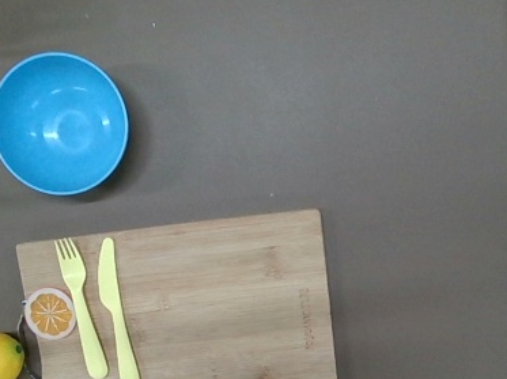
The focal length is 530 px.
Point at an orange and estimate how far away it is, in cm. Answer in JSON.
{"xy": [48, 310], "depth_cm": 57.3}
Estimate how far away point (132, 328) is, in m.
0.580
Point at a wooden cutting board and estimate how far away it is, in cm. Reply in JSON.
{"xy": [226, 303], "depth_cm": 57.7}
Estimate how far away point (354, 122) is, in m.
0.558
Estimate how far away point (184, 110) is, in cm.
55.8
